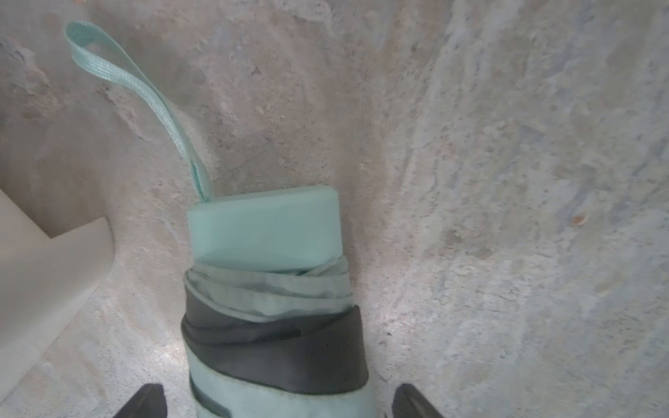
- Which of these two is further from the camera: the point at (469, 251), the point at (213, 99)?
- The point at (469, 251).
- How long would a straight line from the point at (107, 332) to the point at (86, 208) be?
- 0.057 meters.
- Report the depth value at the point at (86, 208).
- 0.122 meters.
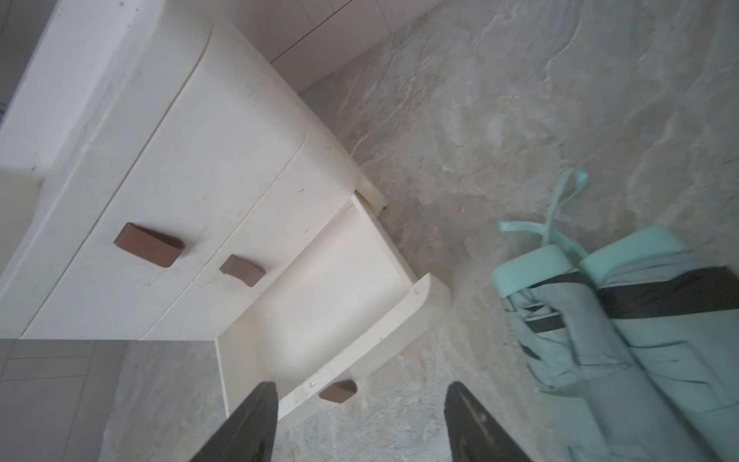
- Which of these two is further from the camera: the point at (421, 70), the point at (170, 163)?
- The point at (421, 70).
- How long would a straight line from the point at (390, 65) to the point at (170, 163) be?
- 0.349 meters.
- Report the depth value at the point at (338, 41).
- 0.417 meters.
